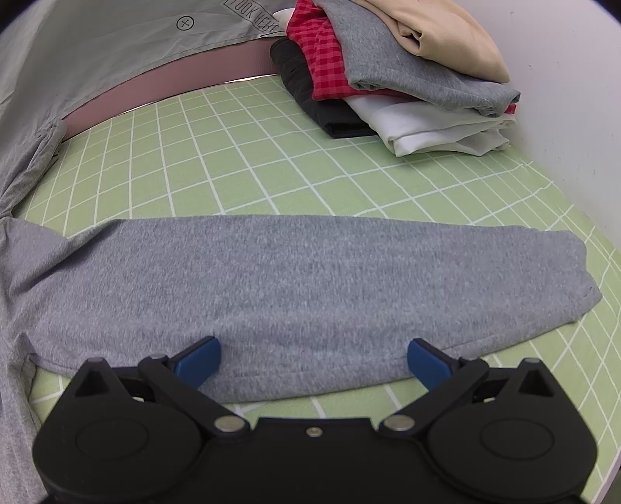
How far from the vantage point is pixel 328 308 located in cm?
16.7

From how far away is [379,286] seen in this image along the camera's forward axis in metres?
0.18

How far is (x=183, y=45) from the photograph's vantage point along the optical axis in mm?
327

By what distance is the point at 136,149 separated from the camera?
270 mm

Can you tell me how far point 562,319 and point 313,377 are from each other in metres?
0.21

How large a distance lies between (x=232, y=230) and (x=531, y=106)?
447mm

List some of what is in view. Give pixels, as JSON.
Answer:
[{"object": "white wall", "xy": [563, 78]}]

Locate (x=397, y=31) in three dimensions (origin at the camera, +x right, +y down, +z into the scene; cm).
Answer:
(8.2, -24.3, 21.3)

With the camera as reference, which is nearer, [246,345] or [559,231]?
[246,345]

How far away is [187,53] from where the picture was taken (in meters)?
0.34

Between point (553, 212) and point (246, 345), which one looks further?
point (553, 212)

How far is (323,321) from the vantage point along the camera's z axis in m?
0.16

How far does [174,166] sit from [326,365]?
23.5 cm

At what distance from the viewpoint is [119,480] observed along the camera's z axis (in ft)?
0.10

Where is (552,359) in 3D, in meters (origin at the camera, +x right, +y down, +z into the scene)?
(0.180, 0.069, 0.159)

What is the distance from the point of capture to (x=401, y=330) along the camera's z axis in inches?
6.20

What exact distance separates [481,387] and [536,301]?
165 mm

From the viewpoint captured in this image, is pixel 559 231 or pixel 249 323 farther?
pixel 559 231
